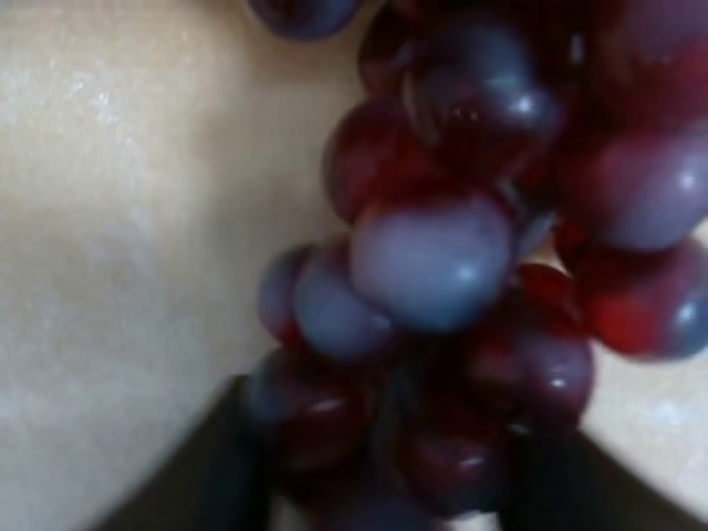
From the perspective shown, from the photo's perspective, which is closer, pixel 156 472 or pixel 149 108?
pixel 156 472

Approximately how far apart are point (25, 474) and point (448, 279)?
9.6 centimetres

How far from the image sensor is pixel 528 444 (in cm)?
9.0

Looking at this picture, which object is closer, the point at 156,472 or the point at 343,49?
the point at 156,472

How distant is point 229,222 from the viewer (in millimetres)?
120

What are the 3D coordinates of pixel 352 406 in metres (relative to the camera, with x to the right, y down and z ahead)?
(-0.001, 0.019, 0.094)

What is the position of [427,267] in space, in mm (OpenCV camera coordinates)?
(8, 0, 74)

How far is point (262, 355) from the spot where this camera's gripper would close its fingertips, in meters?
0.024

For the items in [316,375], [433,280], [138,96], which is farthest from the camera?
[138,96]

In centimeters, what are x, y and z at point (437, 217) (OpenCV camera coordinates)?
(0.9, -0.6, 7.5)

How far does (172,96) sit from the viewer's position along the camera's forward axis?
4.53 inches

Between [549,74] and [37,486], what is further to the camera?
[37,486]

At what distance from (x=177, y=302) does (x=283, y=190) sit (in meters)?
0.028

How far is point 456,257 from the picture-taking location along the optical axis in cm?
7.3

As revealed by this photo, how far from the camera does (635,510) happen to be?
7.8 centimetres

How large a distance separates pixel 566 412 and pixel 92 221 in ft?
0.275

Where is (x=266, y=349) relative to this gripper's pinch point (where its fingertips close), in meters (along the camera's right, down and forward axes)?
(-0.020, -0.013, 0.004)

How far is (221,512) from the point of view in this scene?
9.6 centimetres

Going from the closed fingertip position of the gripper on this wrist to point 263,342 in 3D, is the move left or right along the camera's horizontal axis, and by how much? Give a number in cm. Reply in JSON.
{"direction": "left", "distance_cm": 2.1}

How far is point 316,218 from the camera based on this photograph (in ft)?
0.394

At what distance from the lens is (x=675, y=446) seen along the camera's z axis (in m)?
0.131

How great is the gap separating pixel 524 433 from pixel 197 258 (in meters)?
0.064

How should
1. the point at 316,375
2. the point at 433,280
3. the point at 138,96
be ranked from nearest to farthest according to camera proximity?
the point at 433,280 → the point at 316,375 → the point at 138,96

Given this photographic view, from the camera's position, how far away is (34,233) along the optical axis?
0.118m

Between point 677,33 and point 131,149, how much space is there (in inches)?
3.39
